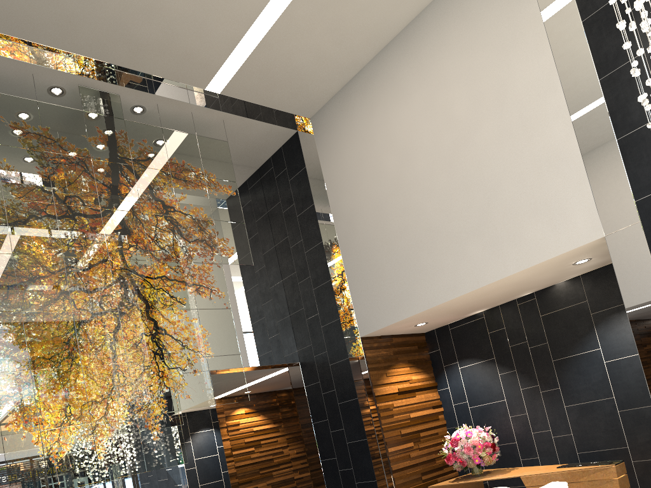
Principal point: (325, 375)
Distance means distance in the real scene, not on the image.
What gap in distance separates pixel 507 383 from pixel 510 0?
13.6 feet

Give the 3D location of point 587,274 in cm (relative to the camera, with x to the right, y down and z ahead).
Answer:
(296, -114, 619)

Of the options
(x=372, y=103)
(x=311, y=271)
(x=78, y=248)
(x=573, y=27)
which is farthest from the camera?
(x=311, y=271)

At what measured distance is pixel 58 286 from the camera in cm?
537

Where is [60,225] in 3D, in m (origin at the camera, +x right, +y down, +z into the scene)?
(-2.67, -1.51, 5.52)

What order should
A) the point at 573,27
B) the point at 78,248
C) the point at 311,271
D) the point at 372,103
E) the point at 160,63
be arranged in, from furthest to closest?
the point at 311,271 → the point at 372,103 → the point at 160,63 → the point at 78,248 → the point at 573,27

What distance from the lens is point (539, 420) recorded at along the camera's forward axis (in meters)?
6.79

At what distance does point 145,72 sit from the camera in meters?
6.04

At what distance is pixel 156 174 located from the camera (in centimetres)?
635

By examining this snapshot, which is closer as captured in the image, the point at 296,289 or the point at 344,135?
the point at 344,135

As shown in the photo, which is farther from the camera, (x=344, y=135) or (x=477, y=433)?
(x=344, y=135)

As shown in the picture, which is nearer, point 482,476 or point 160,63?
point 160,63

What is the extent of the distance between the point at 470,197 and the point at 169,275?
338 centimetres

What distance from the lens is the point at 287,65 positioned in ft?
21.1

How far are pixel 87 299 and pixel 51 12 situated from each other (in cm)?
262

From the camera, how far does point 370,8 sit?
229 inches

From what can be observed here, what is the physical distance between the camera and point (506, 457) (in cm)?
719

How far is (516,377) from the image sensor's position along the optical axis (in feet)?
22.9

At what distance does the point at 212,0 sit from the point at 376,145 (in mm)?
2363

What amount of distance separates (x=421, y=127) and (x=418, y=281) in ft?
5.62

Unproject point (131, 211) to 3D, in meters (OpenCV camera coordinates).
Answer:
(-2.14, -1.81, 6.04)

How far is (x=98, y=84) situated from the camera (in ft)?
19.9

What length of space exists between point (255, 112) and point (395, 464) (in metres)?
4.94
